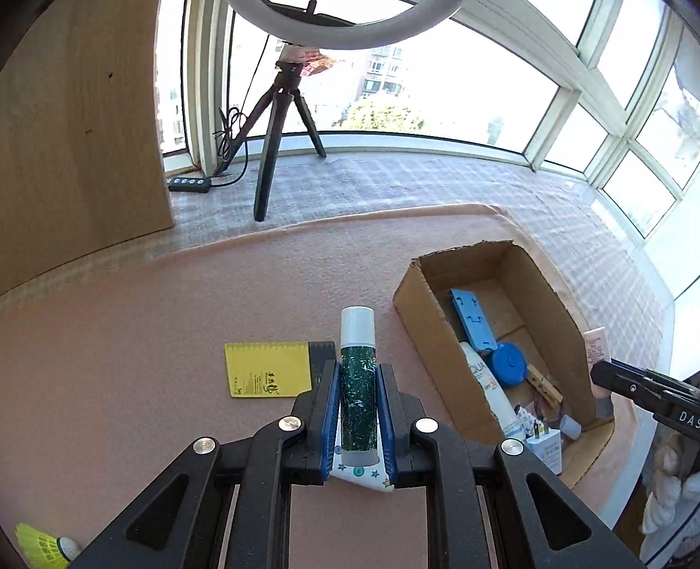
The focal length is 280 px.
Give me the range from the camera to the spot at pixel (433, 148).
Close to 55.4 cm.
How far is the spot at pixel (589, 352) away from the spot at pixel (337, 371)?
About 29.4 cm apart.
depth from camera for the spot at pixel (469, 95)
I'd say 50.2 cm.
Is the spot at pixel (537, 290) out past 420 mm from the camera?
no
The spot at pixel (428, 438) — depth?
Roughly 7.0 cm.
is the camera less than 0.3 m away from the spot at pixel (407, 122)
no
